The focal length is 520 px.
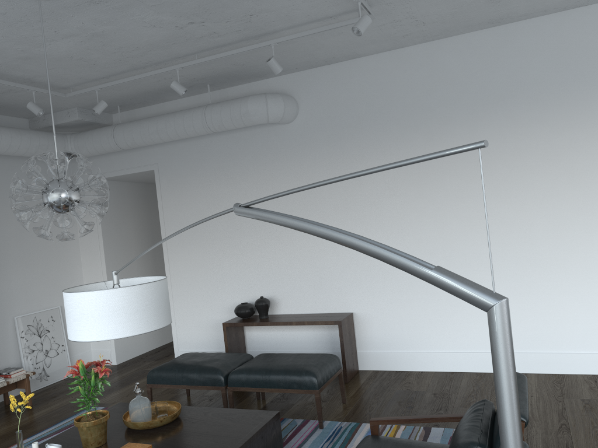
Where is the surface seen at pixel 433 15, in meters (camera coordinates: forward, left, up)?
(4.32, -1.12, 1.74)

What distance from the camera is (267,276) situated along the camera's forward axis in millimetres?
5834

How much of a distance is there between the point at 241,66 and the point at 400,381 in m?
3.45

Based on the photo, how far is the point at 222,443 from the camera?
9.90 ft

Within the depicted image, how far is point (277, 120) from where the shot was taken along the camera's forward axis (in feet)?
17.8

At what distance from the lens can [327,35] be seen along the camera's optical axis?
4522 mm

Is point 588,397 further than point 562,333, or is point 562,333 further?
point 562,333

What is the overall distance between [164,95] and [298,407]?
3.71 meters

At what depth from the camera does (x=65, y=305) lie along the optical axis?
2.14 meters

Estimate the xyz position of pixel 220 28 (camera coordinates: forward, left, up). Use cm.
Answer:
(410, 62, 155)

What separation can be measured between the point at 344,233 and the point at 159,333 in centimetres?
718

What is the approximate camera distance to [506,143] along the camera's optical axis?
4.78m

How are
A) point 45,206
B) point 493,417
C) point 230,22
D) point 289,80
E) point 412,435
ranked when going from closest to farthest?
point 493,417, point 45,206, point 412,435, point 230,22, point 289,80

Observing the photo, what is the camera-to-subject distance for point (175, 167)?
624 cm

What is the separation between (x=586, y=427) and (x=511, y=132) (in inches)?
100

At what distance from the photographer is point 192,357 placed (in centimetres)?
484

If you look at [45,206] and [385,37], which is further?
[385,37]

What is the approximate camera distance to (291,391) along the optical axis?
4.11 metres

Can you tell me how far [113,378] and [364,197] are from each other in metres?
3.67

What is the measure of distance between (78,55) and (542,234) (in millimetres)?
4356

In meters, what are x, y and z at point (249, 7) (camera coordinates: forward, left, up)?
(3.76, 0.36, 1.57)

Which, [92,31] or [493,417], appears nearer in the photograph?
[493,417]

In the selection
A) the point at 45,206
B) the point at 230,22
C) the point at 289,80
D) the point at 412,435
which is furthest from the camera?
the point at 289,80
